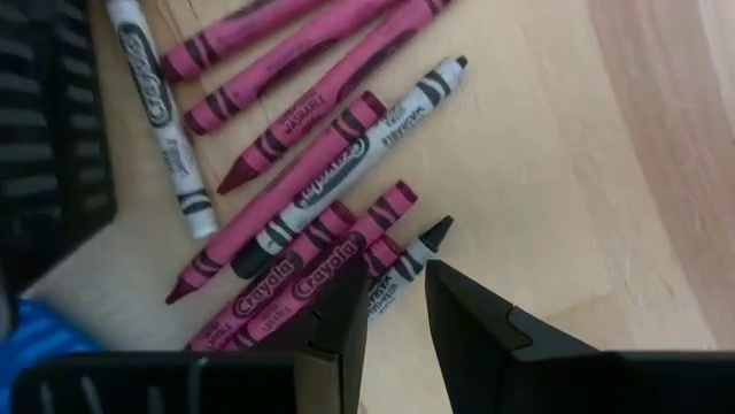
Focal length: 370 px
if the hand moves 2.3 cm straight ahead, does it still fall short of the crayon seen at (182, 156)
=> no
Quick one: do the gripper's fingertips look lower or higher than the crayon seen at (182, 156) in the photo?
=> lower
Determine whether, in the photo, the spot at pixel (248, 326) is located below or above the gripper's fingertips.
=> below
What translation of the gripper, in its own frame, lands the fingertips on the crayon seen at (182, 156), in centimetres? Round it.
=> 6 cm to the left, 3 cm up, 1 cm forward
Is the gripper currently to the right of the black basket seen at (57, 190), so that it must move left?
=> yes
